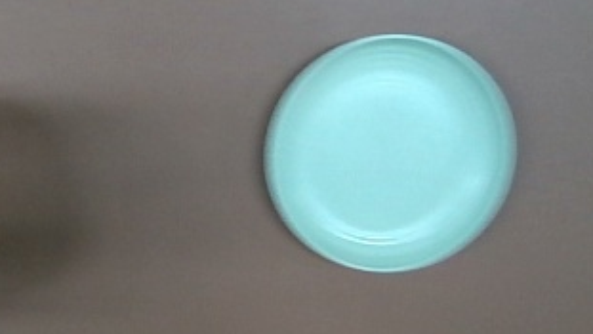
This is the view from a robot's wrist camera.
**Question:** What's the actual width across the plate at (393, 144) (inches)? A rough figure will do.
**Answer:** 8 in wide.

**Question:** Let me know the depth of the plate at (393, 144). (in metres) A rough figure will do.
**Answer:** 0.61 m, roughly.

